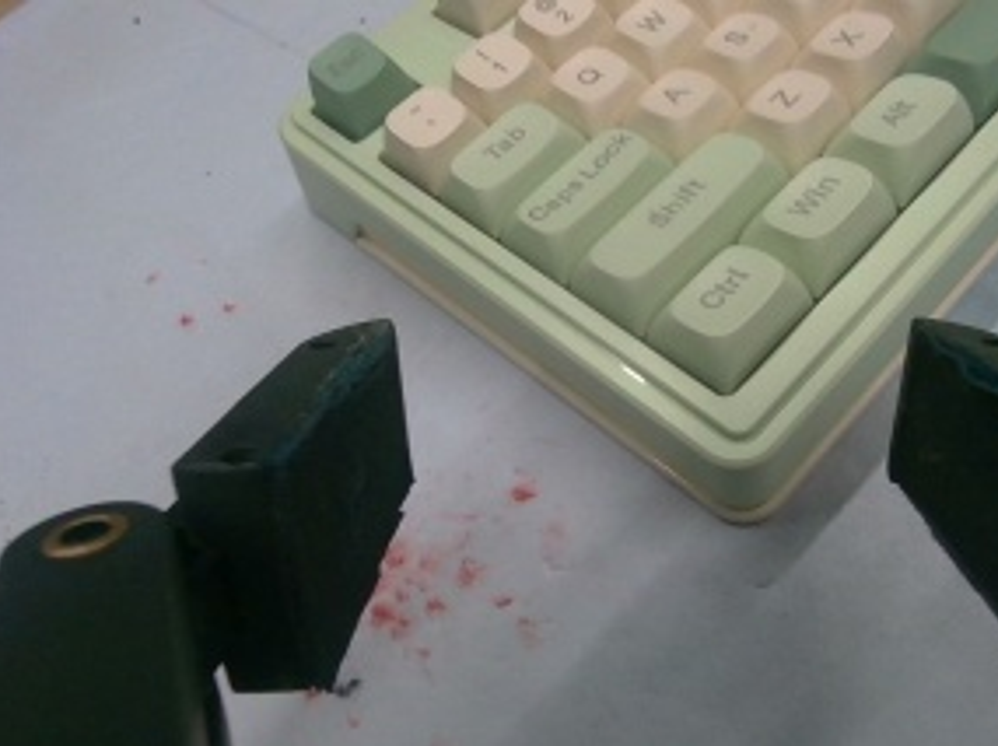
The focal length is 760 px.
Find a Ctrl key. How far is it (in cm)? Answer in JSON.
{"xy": [740, 306], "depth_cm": 11.9}
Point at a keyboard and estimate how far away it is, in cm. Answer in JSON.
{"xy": [688, 187], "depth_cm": 13.2}
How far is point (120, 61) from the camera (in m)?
0.269
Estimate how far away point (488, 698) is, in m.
0.127
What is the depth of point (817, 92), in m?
0.136
